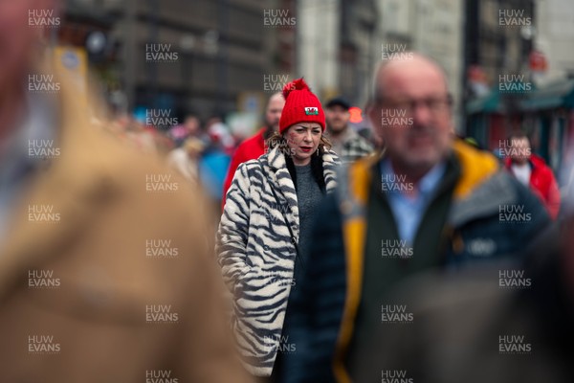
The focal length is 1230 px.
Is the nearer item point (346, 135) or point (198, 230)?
point (198, 230)

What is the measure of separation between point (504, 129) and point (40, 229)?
29.3m

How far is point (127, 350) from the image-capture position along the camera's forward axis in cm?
156

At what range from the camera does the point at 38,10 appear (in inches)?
63.1

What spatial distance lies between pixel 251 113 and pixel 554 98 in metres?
16.7

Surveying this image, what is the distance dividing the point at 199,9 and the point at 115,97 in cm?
3109

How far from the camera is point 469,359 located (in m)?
1.37

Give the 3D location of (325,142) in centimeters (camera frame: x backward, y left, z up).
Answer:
(-595, -19, 24)

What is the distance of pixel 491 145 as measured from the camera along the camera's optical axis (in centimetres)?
3097

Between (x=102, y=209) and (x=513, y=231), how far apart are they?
2.10 meters

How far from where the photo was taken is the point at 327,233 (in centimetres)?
348

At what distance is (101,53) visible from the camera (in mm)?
36656

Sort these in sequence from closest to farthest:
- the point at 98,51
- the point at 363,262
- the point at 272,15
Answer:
1. the point at 363,262
2. the point at 272,15
3. the point at 98,51

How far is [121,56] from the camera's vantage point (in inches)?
2537

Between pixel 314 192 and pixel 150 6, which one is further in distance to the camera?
pixel 150 6

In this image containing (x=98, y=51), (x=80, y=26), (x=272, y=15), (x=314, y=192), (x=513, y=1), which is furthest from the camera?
(x=80, y=26)

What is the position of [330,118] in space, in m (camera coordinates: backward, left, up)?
(-9.67, -0.34, 0.58)

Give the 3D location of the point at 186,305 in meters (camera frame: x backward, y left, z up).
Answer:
(-1.63, 0.13, -0.15)

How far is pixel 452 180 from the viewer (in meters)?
3.49

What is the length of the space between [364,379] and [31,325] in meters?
0.44

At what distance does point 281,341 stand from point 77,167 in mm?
4135

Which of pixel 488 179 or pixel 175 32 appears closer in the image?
pixel 488 179

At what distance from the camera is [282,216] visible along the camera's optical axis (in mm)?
5617
